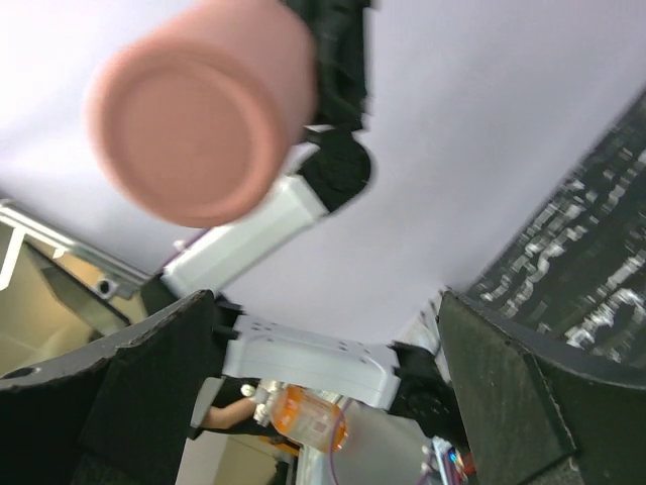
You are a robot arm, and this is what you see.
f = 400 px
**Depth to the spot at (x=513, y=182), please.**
The spot at (x=513, y=182) sits about 69 centimeters away.

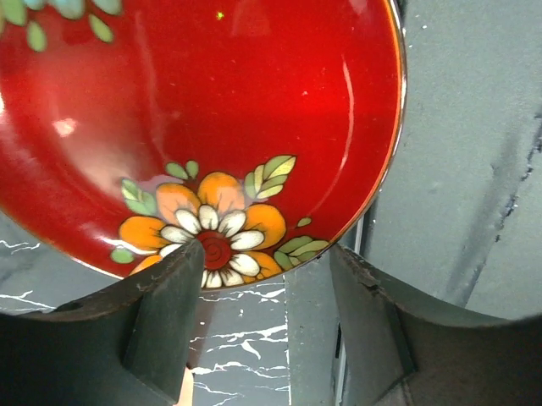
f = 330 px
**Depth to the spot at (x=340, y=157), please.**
The spot at (x=340, y=157) sits about 13 centimeters away.

